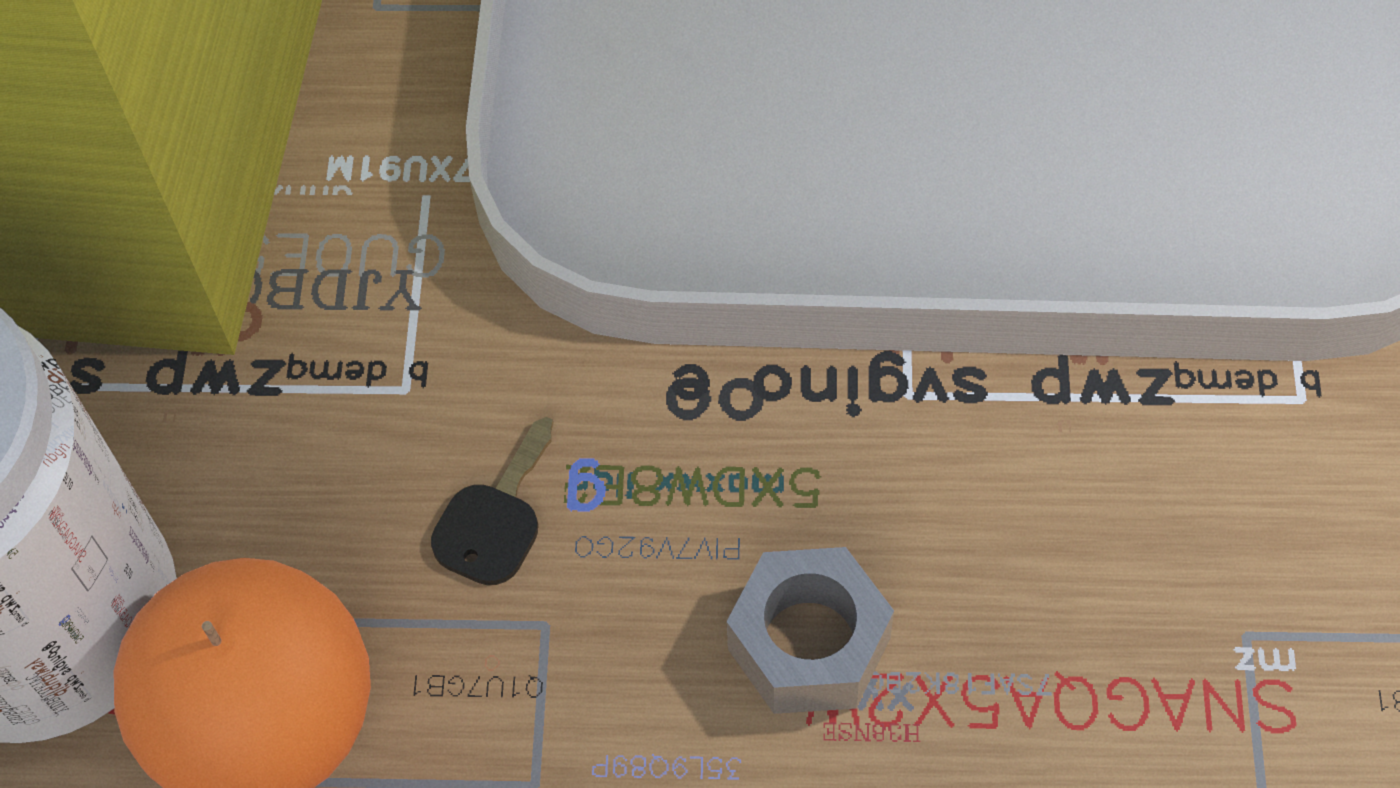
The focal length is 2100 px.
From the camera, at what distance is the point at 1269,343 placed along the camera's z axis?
1.979 ft

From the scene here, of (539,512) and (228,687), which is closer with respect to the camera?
(228,687)

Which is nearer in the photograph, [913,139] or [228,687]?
[228,687]

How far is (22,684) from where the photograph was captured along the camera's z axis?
529 mm

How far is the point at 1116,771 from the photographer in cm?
55.5

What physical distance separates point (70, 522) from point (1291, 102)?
0.385 m

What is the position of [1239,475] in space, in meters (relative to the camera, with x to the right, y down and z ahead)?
(0.153, 0.023, 0.594)

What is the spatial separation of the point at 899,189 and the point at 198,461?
0.223 m

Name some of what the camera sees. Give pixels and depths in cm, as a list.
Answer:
- nut (824, 587): 56.8 cm

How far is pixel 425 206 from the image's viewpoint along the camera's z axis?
2.117 feet

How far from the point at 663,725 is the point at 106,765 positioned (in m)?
0.150

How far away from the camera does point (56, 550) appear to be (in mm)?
496

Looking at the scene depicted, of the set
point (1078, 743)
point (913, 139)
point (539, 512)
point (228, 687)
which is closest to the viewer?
point (228, 687)

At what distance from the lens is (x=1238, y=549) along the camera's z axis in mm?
584

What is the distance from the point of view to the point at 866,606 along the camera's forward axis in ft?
1.827

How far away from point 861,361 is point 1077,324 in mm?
63

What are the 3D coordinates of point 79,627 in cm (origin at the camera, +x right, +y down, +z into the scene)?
(-15.5, 5.8, 52.4)

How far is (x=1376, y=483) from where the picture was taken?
1.942 feet
